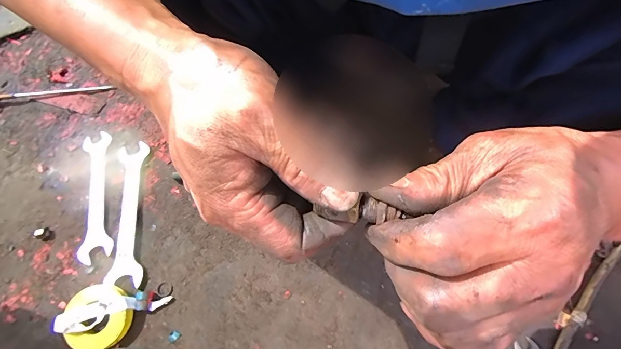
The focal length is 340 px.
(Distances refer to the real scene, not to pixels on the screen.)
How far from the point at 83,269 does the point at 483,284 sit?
1.601 ft

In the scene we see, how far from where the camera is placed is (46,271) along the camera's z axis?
0.44 metres

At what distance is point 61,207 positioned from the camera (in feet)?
1.57

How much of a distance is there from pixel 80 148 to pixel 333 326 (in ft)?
1.52

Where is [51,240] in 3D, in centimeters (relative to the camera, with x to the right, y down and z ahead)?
(-35.3, 9.0, 45.8)

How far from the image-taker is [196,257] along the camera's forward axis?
1.473ft

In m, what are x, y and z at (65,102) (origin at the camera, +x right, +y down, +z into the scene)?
(-0.417, -0.123, 0.570)

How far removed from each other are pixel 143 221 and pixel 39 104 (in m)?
0.31

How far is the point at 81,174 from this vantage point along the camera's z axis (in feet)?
1.66

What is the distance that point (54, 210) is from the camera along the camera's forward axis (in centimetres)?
47.7

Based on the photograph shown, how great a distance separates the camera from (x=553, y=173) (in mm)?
125

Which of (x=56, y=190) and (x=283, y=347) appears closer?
(x=283, y=347)

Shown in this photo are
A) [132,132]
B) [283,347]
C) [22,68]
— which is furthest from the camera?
[22,68]

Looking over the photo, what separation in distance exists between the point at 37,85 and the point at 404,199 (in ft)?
2.33

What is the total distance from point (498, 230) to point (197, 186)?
0.12m

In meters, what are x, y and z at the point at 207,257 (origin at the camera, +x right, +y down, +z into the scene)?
(-0.137, 0.111, 0.449)

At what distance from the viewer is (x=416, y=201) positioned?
0.14 meters

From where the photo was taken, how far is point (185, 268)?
44.2 centimetres

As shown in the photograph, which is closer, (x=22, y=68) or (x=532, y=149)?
(x=532, y=149)

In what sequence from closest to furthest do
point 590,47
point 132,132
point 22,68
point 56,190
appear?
point 590,47
point 56,190
point 132,132
point 22,68

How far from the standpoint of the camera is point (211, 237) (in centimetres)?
46.2

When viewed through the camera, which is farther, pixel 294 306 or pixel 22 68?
pixel 22 68

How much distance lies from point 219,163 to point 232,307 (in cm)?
33.6
